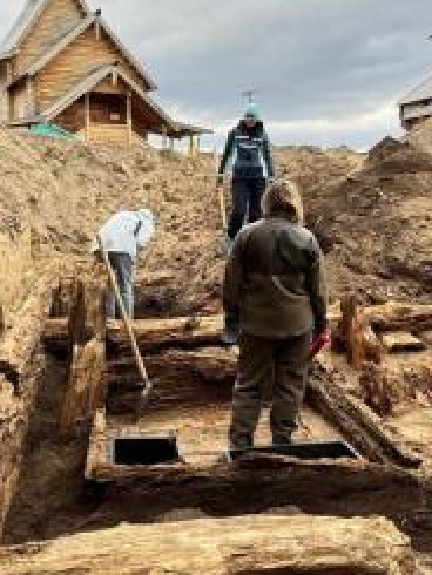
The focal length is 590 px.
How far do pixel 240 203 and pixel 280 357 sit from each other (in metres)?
5.23

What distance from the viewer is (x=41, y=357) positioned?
19.9ft

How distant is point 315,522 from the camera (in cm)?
286

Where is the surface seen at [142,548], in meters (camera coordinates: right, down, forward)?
(-0.32, 1.09, 2.65)

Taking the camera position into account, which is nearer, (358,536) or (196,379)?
(358,536)

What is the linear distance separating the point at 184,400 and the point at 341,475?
280 centimetres

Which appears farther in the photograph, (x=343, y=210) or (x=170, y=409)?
(x=343, y=210)

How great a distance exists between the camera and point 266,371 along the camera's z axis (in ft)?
16.2

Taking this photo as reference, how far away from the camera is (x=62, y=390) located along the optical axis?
20.0 ft

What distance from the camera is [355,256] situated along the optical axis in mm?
10244

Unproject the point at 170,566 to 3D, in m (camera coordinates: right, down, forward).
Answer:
(-0.19, 1.11, 2.53)

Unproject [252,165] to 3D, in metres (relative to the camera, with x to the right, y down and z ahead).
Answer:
(0.58, -1.99, 9.29)

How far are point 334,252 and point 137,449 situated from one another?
21.0ft

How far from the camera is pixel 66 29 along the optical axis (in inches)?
911

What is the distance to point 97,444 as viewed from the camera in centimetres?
456

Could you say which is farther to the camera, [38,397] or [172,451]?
[38,397]

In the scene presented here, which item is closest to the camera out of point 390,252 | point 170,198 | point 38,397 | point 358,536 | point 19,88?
point 358,536

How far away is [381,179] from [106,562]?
11.3 metres

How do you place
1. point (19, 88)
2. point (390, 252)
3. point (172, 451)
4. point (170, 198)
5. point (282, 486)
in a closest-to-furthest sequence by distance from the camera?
point (282, 486) → point (172, 451) → point (390, 252) → point (170, 198) → point (19, 88)

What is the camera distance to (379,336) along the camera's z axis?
7.20 meters

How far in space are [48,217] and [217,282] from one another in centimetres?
576

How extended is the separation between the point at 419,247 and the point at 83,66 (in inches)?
650

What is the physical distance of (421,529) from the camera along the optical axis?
3644mm
